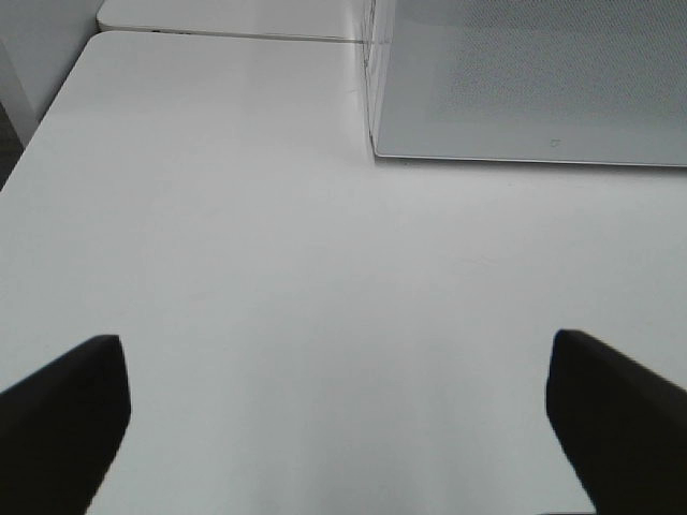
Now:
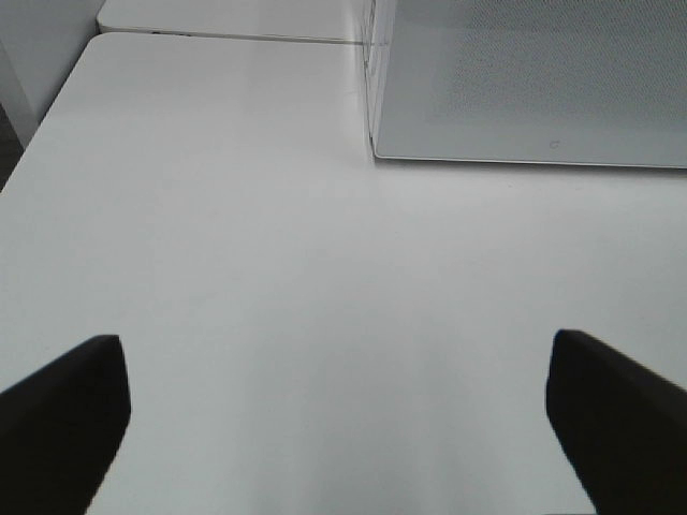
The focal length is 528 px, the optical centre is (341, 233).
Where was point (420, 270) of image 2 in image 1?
[420, 269]
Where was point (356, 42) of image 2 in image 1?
[356, 40]
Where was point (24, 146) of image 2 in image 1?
[24, 145]
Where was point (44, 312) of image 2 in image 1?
[44, 311]
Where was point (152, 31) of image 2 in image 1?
[153, 30]
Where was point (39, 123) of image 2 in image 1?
[39, 122]
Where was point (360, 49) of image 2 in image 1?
[360, 48]
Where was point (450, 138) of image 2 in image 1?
[450, 137]
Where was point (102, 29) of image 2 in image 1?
[102, 28]
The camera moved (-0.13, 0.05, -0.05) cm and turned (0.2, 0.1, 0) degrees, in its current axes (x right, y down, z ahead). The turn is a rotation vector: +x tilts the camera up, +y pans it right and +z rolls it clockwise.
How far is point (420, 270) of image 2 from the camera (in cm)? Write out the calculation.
Match in image 1: (420, 269)
Lens distortion: small
Corrected for the turn = (420, 269) rotated by (-0.2, -0.1, 0) degrees = (419, 271)
Shift in x = 419 - 420 = -1 px, too small to triangulate
Estimated depth ≈ 45.2 cm
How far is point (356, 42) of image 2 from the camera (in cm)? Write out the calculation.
Match in image 1: (356, 40)
Lens distortion: small
Corrected for the turn = (356, 40) rotated by (-0.2, -0.1, 0) degrees = (355, 42)
Shift in x = 355 - 356 = -1 px, too small to triangulate
Estimated depth ≈ 69.6 cm
